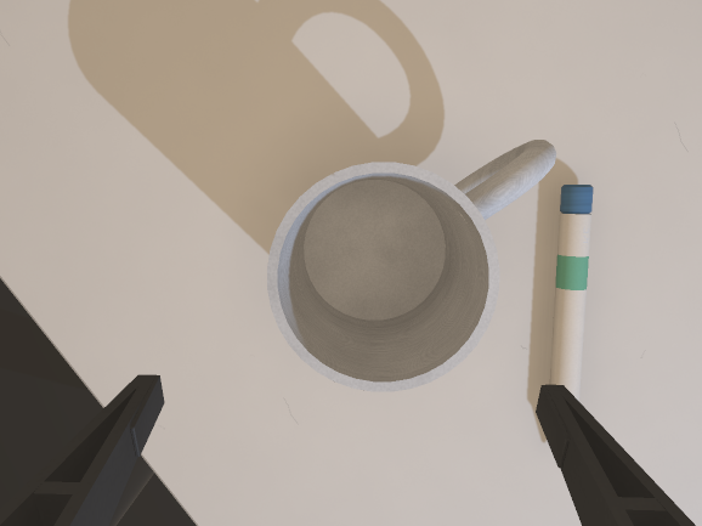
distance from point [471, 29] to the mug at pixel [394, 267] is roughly 0.10 meters
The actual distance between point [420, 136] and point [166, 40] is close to 0.11 meters.
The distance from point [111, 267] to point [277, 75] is 0.11 meters.
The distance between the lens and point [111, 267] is 0.24 meters.
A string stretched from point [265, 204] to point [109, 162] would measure 0.07 meters.
